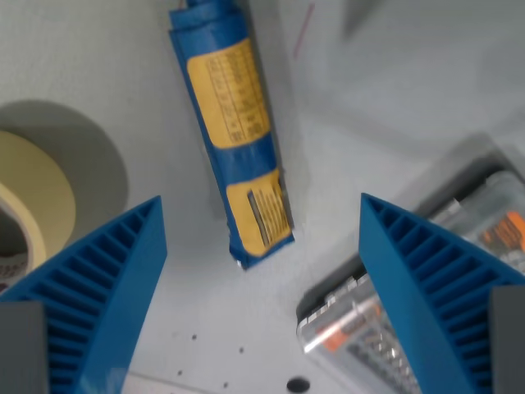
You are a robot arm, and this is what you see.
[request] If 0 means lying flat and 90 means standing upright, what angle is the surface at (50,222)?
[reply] 88 deg.
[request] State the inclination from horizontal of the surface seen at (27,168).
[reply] 89 deg.
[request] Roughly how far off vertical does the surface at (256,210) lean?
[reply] 80 deg.
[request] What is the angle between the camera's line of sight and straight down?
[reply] 25 deg.
